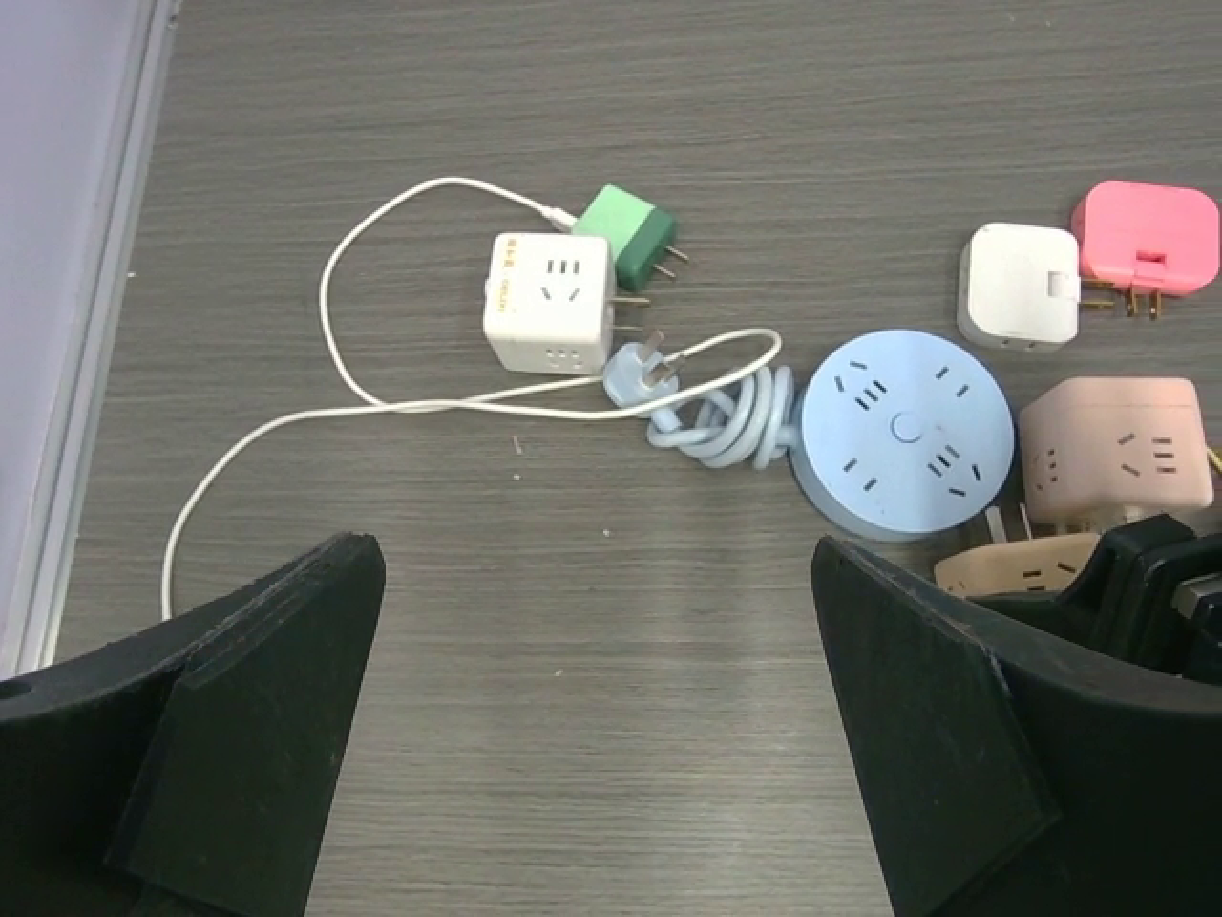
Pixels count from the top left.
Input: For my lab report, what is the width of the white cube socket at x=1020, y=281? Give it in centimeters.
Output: 5.9 centimeters
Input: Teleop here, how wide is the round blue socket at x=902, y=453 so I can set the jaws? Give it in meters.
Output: 0.101 meters
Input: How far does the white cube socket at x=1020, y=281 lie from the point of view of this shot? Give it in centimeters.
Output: 38.0 centimeters
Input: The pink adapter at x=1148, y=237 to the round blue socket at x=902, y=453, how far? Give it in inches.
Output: 7.1 inches
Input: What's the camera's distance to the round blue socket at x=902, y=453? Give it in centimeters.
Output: 34.8 centimeters
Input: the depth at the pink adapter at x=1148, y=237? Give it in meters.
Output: 0.380 meters
